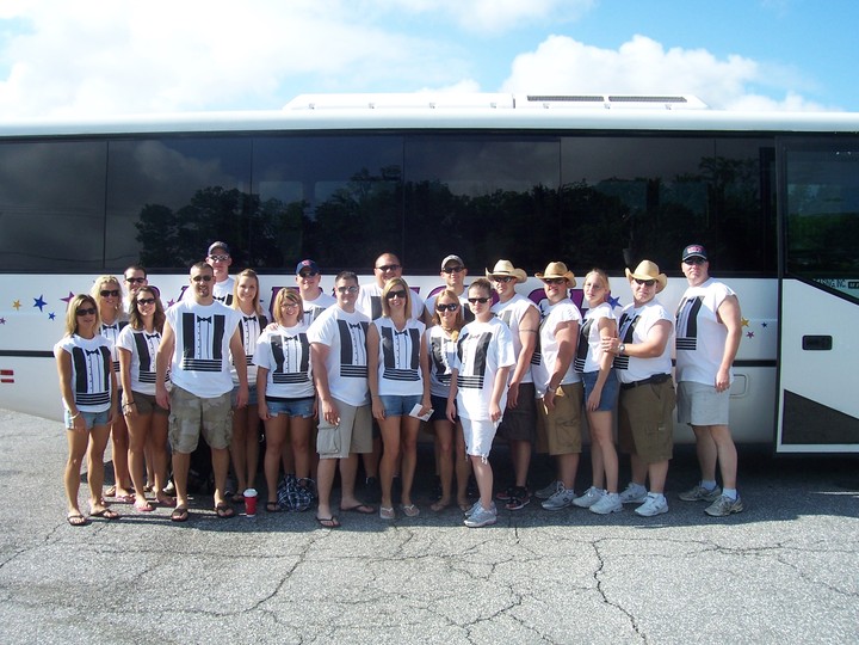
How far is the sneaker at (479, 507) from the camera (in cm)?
600.0
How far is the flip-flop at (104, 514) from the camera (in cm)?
578.2
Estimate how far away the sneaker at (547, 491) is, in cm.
657.5
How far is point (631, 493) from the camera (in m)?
6.395
